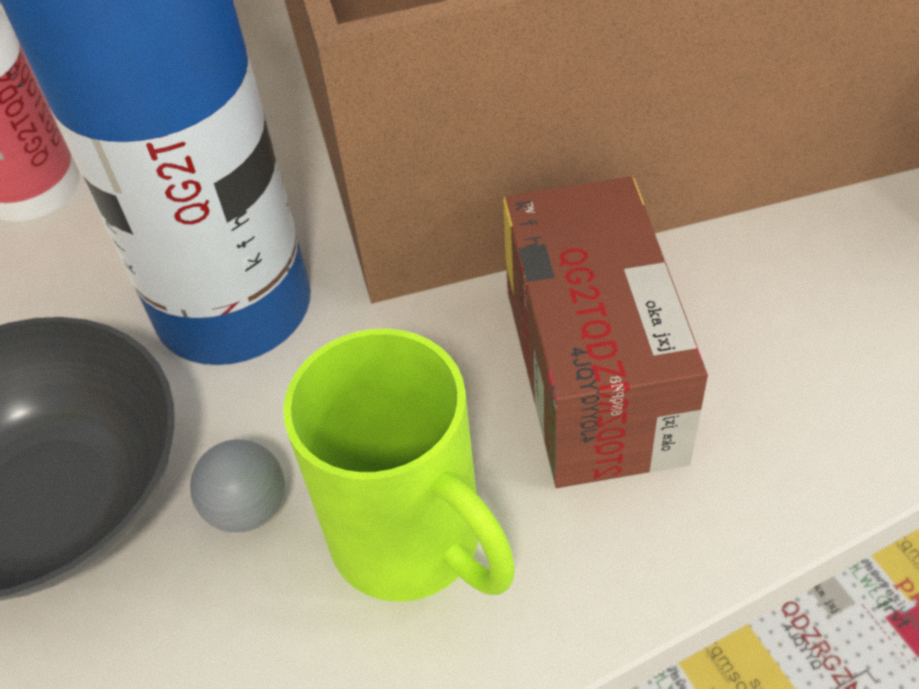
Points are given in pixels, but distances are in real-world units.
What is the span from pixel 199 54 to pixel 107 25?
4.0cm

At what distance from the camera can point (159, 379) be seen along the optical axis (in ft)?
1.649

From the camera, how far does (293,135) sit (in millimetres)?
673

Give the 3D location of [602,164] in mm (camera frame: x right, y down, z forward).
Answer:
(73, -92, 549)

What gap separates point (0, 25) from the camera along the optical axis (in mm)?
570

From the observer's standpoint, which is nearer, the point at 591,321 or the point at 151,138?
the point at 151,138

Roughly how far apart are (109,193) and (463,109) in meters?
0.164

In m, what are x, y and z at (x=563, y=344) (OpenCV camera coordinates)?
(0.045, 0.000, 0.464)

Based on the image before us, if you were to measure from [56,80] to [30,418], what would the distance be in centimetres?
19.3

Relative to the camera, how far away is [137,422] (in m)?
0.526

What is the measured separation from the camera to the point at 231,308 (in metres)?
0.532

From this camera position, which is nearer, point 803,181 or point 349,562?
point 349,562

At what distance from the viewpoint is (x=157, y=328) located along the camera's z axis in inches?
22.15

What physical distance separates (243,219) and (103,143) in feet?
0.246

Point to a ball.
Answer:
[237,485]

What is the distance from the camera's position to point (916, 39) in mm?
540

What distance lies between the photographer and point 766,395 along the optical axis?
53.0 cm

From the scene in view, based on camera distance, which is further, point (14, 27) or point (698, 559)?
point (698, 559)
